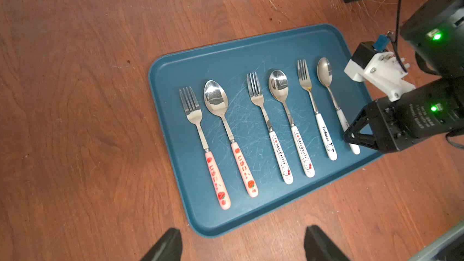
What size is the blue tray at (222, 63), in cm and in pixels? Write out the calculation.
Real span: about 38.5 cm
Edges: (168, 152), (370, 97)
Span in pixels = sqrt((370 - 168)^2 + (152 - 97)^2) = 209 px
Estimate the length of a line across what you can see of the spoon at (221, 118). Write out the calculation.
Real span: about 16.2 cm
Edges: (209, 80), (244, 184)
Span in pixels = sqrt((244 - 209)^2 + (184 - 80)^2) = 110 px
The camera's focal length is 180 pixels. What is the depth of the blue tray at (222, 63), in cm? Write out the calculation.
Depth = focal length * real span / span in pixels = 180 * 38.5 / 209 = 33.2 cm
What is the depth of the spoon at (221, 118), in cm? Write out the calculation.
Depth = focal length * real span / span in pixels = 180 * 16.2 / 110 = 26.5 cm
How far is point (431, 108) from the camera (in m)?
0.219
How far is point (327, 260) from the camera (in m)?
0.070
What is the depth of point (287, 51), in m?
0.356
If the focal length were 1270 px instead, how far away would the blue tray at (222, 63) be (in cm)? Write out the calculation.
Depth = focal length * real span / span in pixels = 1270 * 38.5 / 209 = 233.9 cm
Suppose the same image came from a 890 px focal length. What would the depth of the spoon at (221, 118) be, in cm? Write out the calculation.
Depth = focal length * real span / span in pixels = 890 * 16.2 / 110 = 131.1 cm
